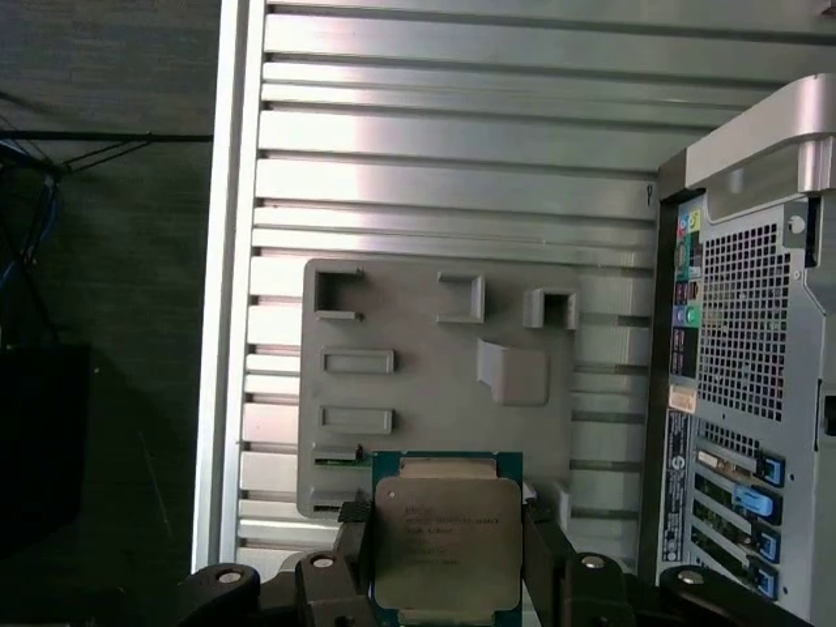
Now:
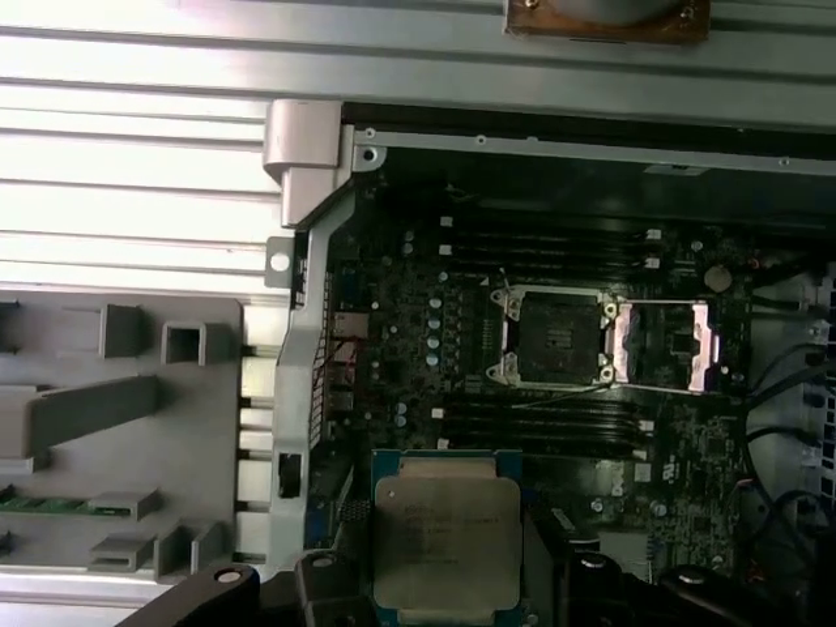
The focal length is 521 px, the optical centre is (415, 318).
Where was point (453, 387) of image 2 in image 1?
hidden
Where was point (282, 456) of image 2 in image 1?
[826, 398]
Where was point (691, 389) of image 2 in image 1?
out of view
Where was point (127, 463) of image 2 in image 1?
[469, 424]
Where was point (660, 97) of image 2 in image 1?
out of view
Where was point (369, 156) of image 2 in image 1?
out of view
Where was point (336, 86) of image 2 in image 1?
[660, 67]
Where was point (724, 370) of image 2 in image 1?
out of view
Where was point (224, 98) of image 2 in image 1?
[553, 77]
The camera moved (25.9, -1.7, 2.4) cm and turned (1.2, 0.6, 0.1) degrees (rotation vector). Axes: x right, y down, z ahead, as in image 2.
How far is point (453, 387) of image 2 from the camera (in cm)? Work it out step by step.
Same point in image 1: hidden, so can't triangulate
Depth by eye ≈ 37.8 cm
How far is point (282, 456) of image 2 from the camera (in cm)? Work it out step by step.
Same point in image 1: (826, 398)
Lens distortion: small
With the camera's turn undone = (826, 398) rotated by (-1.2, -0.6, -0.1) degrees = (819, 408)
Disparity in x = 819 − 282 = 537 px
Pixels from centre = 819 − 415 = 404 px
Depth = (focal length × move right − pixels from centre × move ahead) ÷ disparity = (521 × 25.9 − 404 × 2.4) ÷ 537 = (13493.9 − 969.6) ÷ 537 = 12524.3 ÷ 537 = 23.3 cm
